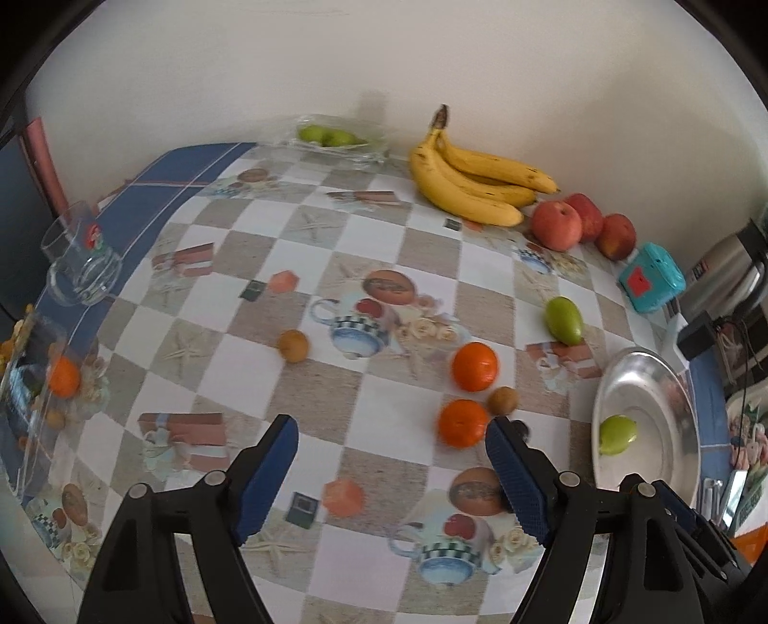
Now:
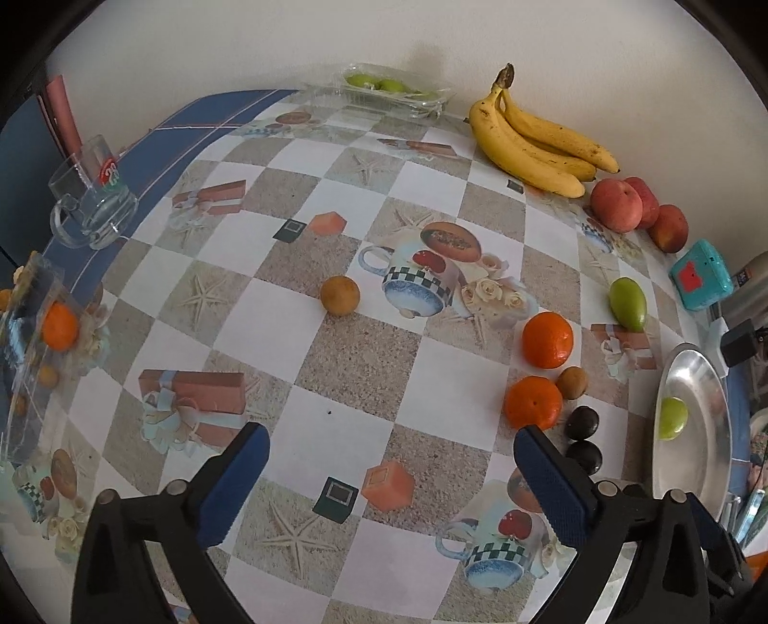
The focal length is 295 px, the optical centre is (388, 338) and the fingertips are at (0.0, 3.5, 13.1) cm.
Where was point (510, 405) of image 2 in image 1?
[442, 426]
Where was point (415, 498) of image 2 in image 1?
[366, 506]
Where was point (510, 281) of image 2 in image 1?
[443, 316]
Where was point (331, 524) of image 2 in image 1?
[300, 530]
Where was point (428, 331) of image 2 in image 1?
[369, 369]
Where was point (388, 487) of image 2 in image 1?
[343, 498]
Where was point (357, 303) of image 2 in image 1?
[309, 351]
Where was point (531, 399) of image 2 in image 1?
[456, 420]
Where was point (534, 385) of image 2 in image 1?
[460, 408]
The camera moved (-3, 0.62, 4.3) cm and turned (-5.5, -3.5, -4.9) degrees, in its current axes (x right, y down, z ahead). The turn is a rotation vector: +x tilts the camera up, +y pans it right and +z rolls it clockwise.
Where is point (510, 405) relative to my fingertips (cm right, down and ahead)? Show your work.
Match in image 1: (442, 426)
Lens distortion: too large to triangulate
Depth ≈ 17.2 cm
Right of the camera ≈ 7.7 cm
Down from the camera ≈ 4.2 cm
Offset = (right, down, depth) - fingertips = (7.7, 4.2, 17.2) - (0.0, 3.5, 13.1) = (7.7, 0.7, 4.1) cm
Would the fingertips close on that exact spot? no
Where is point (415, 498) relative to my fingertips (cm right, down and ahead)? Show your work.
Match in image 1: (366, 506)
Lens distortion: too large to triangulate
Depth ≈ 15.8 cm
Right of the camera ≈ 1.6 cm
Down from the camera ≈ 9.6 cm
Offset = (right, down, depth) - fingertips = (1.6, 9.6, 15.8) - (0.0, 3.5, 13.1) = (1.6, 6.1, 2.7) cm
Would the fingertips close on that exact spot? no
